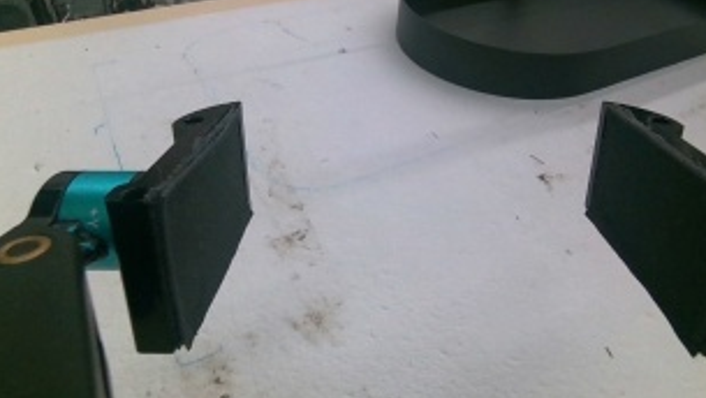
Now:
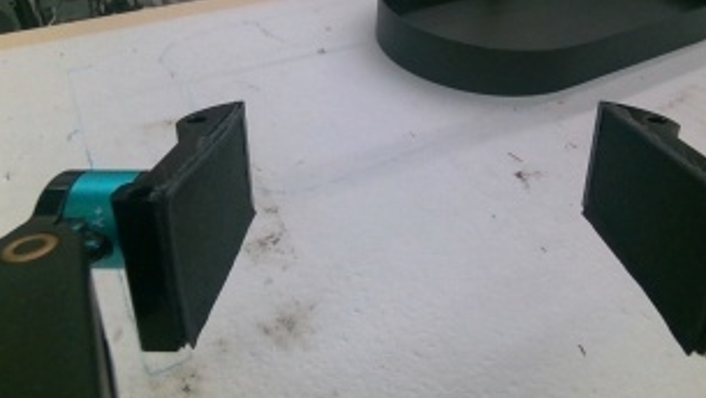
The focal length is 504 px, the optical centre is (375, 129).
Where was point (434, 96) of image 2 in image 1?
[455, 97]
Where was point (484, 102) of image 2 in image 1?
[506, 105]
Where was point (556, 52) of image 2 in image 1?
[579, 56]
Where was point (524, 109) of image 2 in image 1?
[545, 113]
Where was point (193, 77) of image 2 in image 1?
[216, 74]
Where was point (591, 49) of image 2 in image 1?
[613, 54]
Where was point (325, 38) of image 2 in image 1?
[345, 38]
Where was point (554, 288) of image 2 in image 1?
[579, 290]
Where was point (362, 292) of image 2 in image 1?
[388, 290]
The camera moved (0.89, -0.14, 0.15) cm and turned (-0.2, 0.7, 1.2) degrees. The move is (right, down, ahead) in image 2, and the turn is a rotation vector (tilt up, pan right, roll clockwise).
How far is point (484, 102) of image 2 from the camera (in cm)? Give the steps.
Match in image 1: (506, 105)
Lens distortion: small
Without the rotation = (506, 105) rotated by (0.2, -0.7, -1.2) degrees = (499, 101)
Shift in x = 499 − 484 = 15 px
Pixels from centre = 499 − 375 = 124 px
Depth = (focal length × move right − pixels from centre × move ahead) / shift = (504 × 0.89 − 124 × 0.15) / 15 = (448.56 − 18.6) / 15 = 429.96 / 15 = 28.7 cm
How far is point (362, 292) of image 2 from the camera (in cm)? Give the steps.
Match in image 1: (388, 290)
Lens distortion: small
Without the rotation = (388, 290) rotated by (0.2, -0.7, -1.2) degrees = (385, 288)
Shift in x = 385 − 362 = 23 px
Pixels from centre = 385 − 375 = 10 px
Depth = (focal length × move right − pixels from centre × move ahead) / shift = (504 × 0.89 − 10 × 0.15) / 23 = (448.56 − 1.5) / 23 = 447.06 / 23 = 19.4 cm
